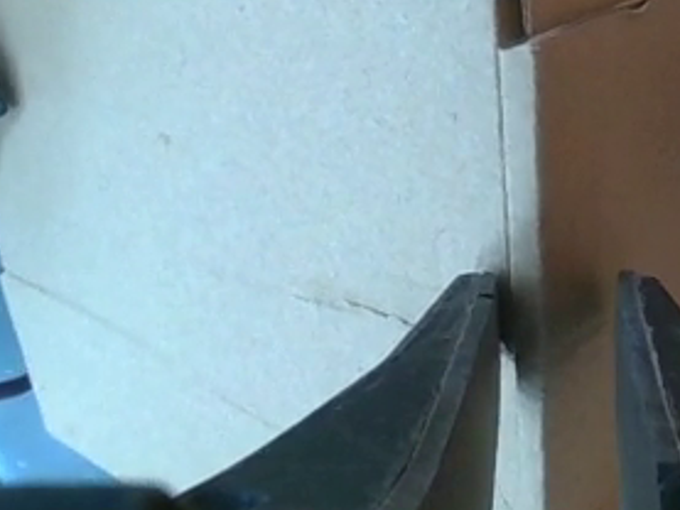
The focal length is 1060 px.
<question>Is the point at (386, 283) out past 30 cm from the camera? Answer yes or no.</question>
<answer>no</answer>
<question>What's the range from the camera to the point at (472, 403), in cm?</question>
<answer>It's about 11 cm away.</answer>
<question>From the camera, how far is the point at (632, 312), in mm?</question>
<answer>Roughly 118 mm.</answer>
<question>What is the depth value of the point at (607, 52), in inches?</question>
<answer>Looks like 5 in.</answer>
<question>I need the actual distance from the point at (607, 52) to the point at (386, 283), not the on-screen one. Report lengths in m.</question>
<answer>Estimated: 0.05 m.</answer>
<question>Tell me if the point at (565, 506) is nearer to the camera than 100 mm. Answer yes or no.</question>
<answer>no</answer>
